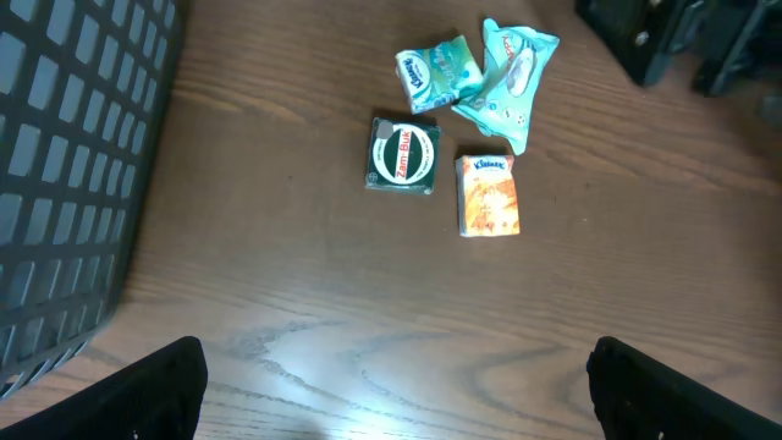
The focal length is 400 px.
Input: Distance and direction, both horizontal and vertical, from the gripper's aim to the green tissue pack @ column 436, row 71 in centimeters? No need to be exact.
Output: Shift 4 centimeters right and 4 centimeters up.
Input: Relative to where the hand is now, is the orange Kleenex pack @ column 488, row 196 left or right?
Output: Right for the orange Kleenex pack @ column 488, row 196.
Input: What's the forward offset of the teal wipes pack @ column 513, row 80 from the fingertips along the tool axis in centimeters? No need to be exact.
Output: About 31 centimeters along the axis.
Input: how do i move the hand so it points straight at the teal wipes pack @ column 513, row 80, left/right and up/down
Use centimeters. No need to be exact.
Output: 11 centimeters right and 3 centimeters up, roughly.
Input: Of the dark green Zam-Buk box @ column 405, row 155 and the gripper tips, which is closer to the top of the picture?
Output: The dark green Zam-Buk box @ column 405, row 155 is closer to the top edge than the gripper tips.
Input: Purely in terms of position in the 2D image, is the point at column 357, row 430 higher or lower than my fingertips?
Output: In the 2D image, the point at column 357, row 430 appears lower than the fingertips.
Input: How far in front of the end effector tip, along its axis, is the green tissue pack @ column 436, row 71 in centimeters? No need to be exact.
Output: Looks like 31 centimeters.
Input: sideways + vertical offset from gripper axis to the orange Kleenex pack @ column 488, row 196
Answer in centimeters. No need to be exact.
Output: The gripper should go 8 centimeters right and 6 centimeters down.
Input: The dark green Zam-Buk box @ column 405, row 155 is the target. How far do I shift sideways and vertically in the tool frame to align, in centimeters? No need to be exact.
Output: It's 1 centimeter right and 3 centimeters down.
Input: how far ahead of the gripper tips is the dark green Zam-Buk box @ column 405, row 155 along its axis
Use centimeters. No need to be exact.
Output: 28 centimeters in the pointing direction.
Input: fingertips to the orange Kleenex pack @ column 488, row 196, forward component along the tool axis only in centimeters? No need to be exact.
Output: Approx. 26 centimeters.
